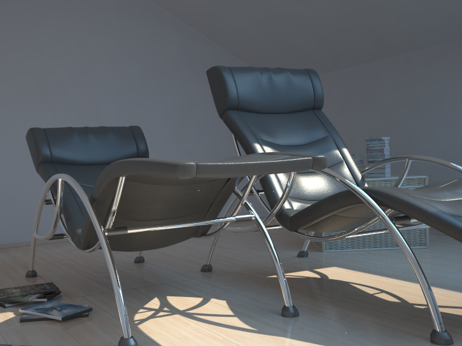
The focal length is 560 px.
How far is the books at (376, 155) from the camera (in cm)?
417.9
